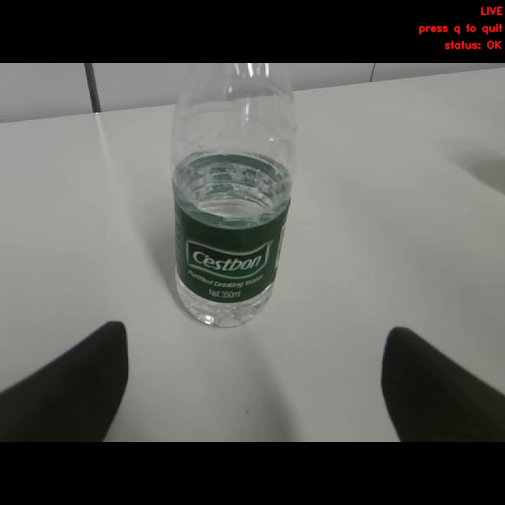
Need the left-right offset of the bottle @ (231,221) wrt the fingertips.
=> 0.5 in to the left
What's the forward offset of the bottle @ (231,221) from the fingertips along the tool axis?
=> about 2.4 in
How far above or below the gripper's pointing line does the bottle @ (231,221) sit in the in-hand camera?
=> 0.9 in up
